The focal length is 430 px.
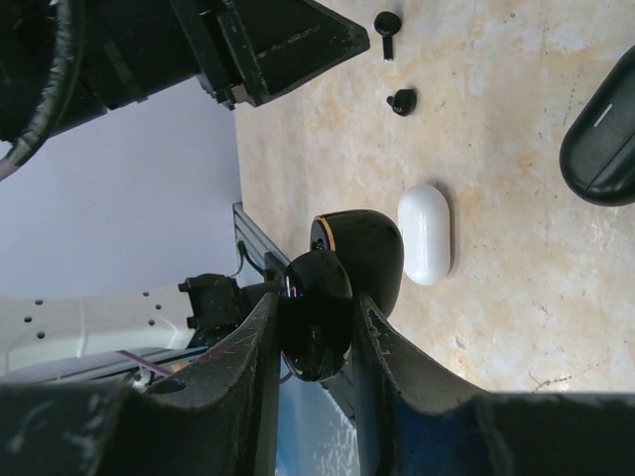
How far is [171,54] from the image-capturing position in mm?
223

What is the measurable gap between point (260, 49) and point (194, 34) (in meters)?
0.035

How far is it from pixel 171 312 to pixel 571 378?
1.321 ft

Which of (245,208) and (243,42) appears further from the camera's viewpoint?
(245,208)

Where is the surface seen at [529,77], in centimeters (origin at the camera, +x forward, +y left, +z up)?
(20.4, -10.3, 7.8)

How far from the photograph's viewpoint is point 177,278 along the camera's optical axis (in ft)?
2.773

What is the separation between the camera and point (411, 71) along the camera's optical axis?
28.5cm

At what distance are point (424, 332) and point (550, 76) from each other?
0.200 meters

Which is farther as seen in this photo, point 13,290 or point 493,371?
point 13,290

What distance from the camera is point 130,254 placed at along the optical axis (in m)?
0.790

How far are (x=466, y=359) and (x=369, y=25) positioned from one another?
0.250 meters

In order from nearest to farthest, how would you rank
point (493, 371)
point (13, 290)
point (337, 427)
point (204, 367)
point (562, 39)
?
point (204, 367) → point (562, 39) → point (493, 371) → point (337, 427) → point (13, 290)

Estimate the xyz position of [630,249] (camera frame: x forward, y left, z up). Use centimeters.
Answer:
(17.4, -13.1, -0.5)

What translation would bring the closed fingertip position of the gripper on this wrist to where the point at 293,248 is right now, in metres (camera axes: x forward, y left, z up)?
(0.424, 0.033, 0.008)

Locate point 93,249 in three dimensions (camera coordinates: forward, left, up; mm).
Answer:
(760, 392, -20)

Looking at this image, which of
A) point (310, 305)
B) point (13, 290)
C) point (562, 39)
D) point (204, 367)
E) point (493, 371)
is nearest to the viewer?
point (204, 367)

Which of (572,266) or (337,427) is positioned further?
(337,427)

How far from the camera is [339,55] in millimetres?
254

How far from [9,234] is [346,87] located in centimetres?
62.8

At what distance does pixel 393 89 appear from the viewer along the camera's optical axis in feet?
1.008

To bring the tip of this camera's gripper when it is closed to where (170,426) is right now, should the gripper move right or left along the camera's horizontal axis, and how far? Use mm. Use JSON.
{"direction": "left", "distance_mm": 16}

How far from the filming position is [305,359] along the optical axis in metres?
0.127

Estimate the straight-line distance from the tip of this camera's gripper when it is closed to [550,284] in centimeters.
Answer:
13.4

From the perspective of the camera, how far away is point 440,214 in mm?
265

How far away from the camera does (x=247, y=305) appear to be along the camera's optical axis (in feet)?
1.800

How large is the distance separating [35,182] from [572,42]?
75.3 centimetres

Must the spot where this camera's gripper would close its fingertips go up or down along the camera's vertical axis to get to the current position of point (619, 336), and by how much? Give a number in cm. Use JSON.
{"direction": "down", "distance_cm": 2.2}
